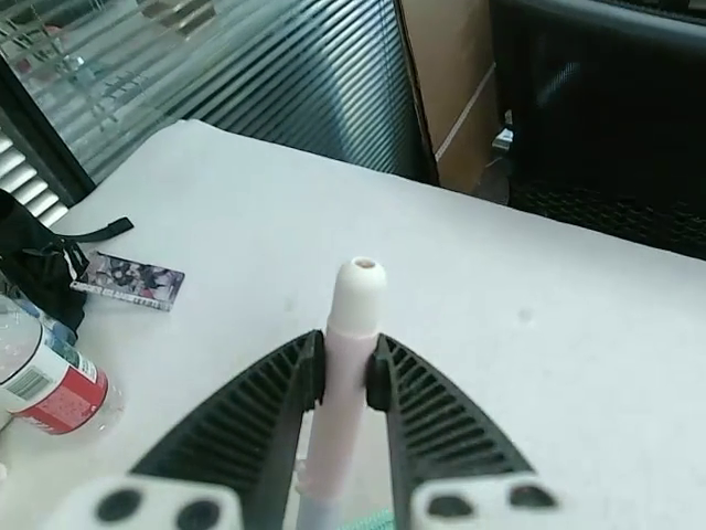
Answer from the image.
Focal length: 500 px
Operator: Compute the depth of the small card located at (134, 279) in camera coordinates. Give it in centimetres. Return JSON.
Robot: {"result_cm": 50}
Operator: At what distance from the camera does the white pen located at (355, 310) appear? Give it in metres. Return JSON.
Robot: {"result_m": 0.13}
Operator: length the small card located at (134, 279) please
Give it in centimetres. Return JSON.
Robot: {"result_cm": 9}
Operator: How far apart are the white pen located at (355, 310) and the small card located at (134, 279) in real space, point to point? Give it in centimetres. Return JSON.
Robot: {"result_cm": 43}
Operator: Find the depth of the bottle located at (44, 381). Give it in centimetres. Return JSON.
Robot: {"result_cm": 36}
